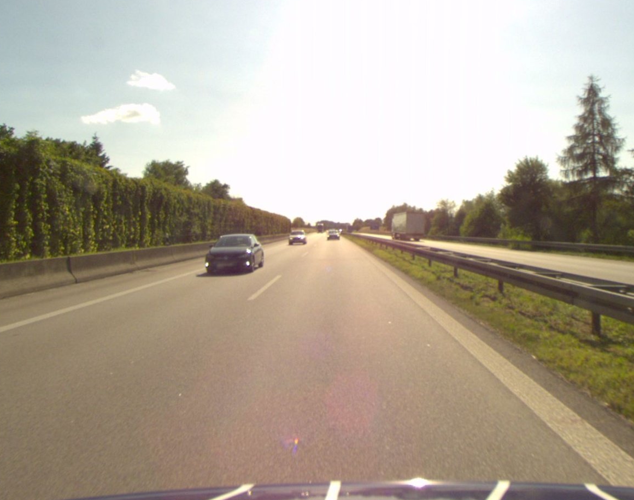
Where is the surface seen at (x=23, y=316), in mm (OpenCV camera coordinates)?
(-6123, 1388, 10752)

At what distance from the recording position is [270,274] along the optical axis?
1865 centimetres

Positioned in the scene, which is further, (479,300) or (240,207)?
(240,207)

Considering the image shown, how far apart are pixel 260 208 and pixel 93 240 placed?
47175 mm

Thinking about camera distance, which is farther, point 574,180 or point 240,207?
point 240,207

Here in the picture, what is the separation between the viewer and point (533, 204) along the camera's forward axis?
43.2m

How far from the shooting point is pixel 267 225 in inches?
2944

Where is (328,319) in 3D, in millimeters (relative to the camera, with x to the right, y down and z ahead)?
(224, 1273, 9173)

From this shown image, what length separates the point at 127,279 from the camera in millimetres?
18504

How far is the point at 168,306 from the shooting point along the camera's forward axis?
11.5m

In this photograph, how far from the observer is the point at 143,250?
77.5 ft

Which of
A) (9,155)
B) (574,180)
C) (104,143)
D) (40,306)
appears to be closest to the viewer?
(40,306)

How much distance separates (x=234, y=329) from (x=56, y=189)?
501 inches

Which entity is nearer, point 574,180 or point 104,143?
point 574,180

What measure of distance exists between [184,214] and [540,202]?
30231 mm

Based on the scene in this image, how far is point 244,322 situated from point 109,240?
15.5 metres

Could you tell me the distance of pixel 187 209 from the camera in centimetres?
3394

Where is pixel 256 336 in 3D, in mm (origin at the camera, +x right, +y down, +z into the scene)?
(-943, 1350, 7921)

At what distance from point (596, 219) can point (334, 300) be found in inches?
1279

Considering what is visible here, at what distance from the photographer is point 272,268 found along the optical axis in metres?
21.4

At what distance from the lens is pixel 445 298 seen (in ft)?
35.5

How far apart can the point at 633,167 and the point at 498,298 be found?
24.1 metres

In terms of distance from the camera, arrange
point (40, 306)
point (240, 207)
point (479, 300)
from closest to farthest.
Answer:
1. point (479, 300)
2. point (40, 306)
3. point (240, 207)
